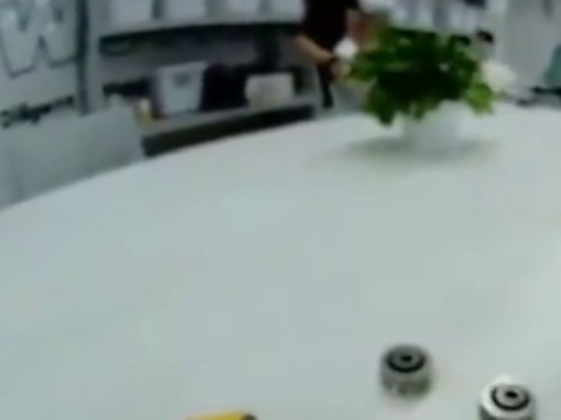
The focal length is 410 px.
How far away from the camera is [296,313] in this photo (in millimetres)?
408

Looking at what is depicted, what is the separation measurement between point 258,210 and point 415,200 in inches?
10.22

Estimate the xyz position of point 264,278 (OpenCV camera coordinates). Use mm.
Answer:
(-20, 78, 483)

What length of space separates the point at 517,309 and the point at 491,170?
498 mm

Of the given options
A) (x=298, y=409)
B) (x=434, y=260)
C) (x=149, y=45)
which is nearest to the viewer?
(x=298, y=409)

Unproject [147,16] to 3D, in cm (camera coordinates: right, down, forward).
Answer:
(-76.2, -96.4, 193.6)

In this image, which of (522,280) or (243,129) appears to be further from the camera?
(243,129)

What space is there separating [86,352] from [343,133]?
994mm

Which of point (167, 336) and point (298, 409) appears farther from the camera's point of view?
point (167, 336)

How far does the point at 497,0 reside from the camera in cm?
359.1

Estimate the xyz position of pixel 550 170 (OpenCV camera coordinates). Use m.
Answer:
(0.560, -0.089, 0.741)

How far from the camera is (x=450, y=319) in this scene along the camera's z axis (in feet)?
1.177

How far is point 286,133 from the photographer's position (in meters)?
1.290

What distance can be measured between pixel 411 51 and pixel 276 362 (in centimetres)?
77.7

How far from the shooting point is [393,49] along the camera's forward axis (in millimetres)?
902

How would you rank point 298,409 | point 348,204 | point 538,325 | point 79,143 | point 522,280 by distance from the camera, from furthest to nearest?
point 79,143 → point 348,204 → point 522,280 → point 538,325 → point 298,409

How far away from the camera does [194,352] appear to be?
1.224 ft

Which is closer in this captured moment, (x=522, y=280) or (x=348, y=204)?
(x=522, y=280)

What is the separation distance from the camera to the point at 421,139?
0.940 metres

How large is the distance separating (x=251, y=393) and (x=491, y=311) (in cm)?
23.9

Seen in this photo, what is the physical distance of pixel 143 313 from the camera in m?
0.445

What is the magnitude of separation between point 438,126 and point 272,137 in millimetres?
520

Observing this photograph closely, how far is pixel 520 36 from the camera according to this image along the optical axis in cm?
418.6
